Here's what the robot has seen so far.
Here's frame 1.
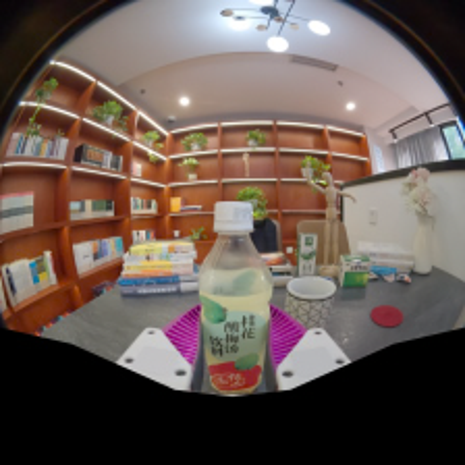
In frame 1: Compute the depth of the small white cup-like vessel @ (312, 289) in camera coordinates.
27.1 centimeters
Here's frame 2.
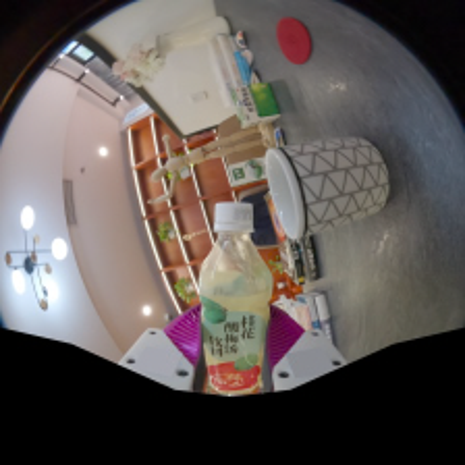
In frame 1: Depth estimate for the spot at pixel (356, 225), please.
112.1 centimeters
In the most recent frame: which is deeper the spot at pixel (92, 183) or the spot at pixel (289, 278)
the spot at pixel (289, 278)
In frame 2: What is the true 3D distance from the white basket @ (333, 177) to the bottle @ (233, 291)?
9.8 centimeters
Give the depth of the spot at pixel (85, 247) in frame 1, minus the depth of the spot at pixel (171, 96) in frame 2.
49.5 centimeters
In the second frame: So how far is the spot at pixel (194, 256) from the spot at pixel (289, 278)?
145.9 centimeters
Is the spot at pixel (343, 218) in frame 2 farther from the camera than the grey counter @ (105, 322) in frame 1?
no
